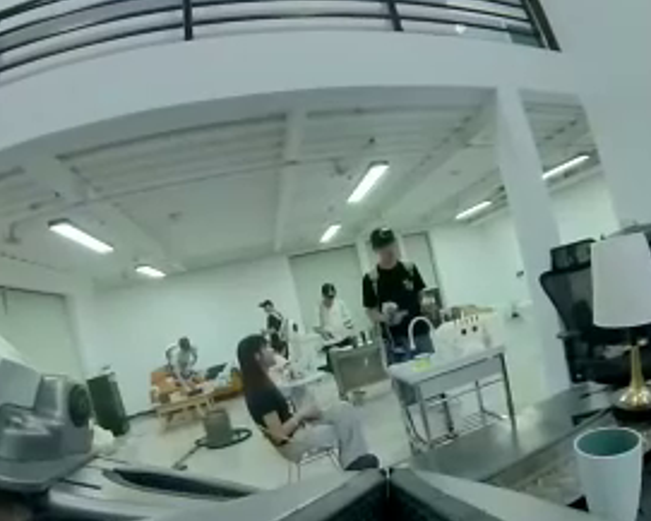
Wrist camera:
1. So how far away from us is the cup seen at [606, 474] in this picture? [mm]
287 millimetres.
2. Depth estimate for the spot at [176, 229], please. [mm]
4804 millimetres.
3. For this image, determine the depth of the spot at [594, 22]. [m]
2.271 metres.
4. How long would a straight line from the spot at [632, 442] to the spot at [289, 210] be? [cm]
473.4 centimetres.
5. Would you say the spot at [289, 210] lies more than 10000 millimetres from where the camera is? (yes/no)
No.
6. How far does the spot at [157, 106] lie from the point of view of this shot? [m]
2.015 metres.
